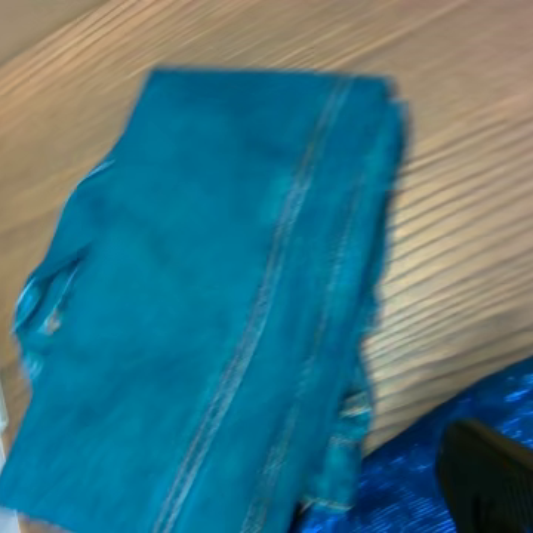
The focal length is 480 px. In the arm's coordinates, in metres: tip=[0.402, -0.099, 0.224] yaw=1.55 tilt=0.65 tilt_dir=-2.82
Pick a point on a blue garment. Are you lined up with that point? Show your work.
Blue garment: at (197, 304)
Where the gripper would land if lowered straight down: (297, 384)
Error right in the image ~ -0.059 m
Error up in the image ~ 0.047 m
Image right, in the arm's axes = (cos(yaw), sin(yaw)) = (cos(1.55), sin(1.55)) = (0.021, 1.000)
Image up, in the arm's axes = (-sin(yaw), cos(yaw)) = (-1.000, 0.021)
Move = error right * image right + error up * image up = -0.059 * (0.021, 1.000) + 0.047 * (-1.000, 0.021) = (-0.048, -0.058) m
Goal = tip + move = (0.402, -0.099) + (-0.048, -0.058) = (0.354, -0.157) m
Length of the move = sqrt((-0.048)**2 + (-0.058)**2) = 0.075 m
Lined up (within 0.02 m)? 0.075 >= 0.02, so no
